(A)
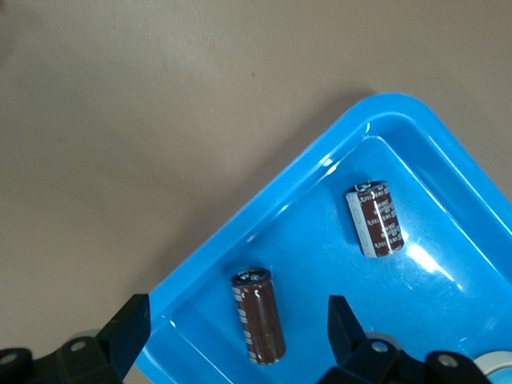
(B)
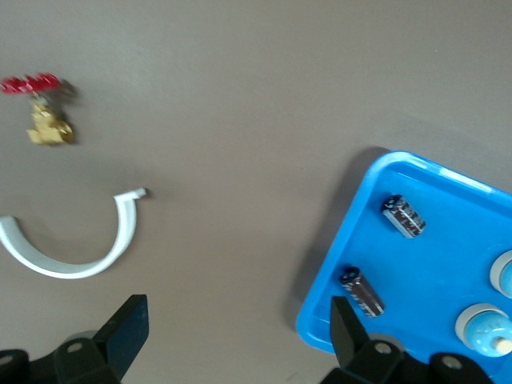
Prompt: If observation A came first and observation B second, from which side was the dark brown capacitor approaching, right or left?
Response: Left.

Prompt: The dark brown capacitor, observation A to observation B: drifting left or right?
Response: Right.

